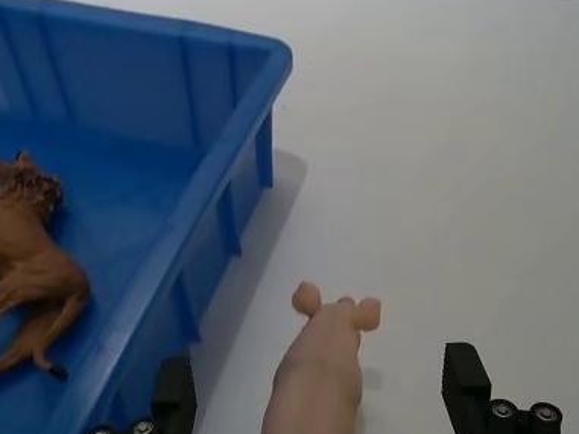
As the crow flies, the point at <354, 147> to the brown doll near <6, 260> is 0.180 m.
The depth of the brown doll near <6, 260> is 0.244 m.
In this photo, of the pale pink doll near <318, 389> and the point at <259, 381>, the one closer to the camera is the pale pink doll near <318, 389>.
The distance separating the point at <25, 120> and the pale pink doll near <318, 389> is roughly 0.240 m.
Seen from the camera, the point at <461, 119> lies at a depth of 0.343 m.
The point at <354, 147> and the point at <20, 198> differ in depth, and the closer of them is the point at <20, 198>.
